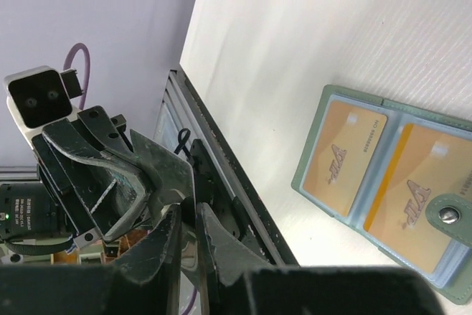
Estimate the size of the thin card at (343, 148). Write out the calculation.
Real size ~ 8.4 cm
Edges: (322, 202), (359, 108)
Apparent size = sqrt((359 - 322)**2 + (202 - 108)**2) = 101 px
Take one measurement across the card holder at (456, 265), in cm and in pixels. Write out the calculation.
Real size ~ 10.2 cm
Edges: (383, 252), (429, 112)
Apparent size = sqrt((429 - 383)**2 + (252 - 112)**2) = 147 px
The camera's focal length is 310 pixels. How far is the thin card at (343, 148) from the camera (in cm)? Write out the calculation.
Depth = focal length * real size / apparent size = 310 * 8.4 / 101 = 25.8 cm
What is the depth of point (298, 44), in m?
0.310
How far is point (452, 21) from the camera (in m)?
0.191
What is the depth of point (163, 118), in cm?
68.0
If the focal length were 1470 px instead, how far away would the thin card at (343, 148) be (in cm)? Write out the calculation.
Depth = focal length * real size / apparent size = 1470 * 8.4 / 101 = 122.3 cm
